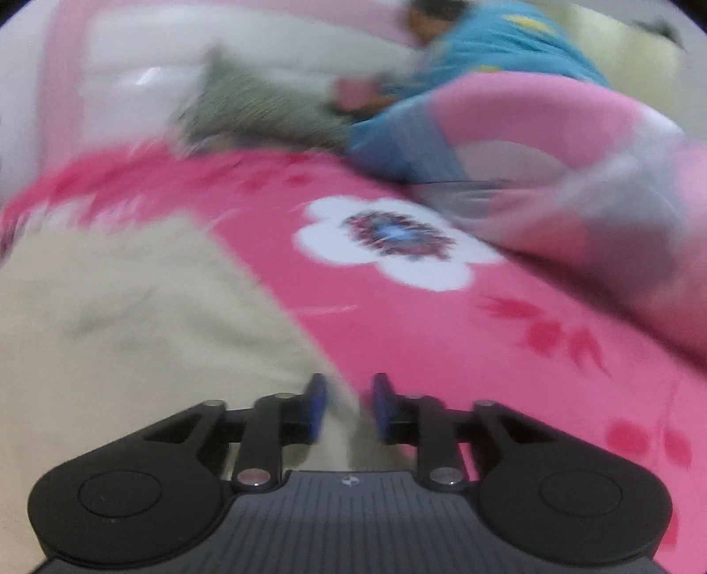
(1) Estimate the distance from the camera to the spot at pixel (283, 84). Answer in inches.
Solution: 23.6
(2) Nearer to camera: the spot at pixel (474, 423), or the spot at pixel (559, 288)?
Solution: spot at pixel (474, 423)
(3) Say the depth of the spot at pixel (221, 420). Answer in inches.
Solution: 3.3
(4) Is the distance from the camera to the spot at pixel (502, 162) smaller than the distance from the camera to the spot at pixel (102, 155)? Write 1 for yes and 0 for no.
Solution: 1
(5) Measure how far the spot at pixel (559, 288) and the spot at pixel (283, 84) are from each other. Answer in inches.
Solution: 26.4
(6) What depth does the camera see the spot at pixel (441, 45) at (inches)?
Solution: 18.2
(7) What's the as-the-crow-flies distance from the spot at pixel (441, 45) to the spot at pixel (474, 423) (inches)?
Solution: 25.8
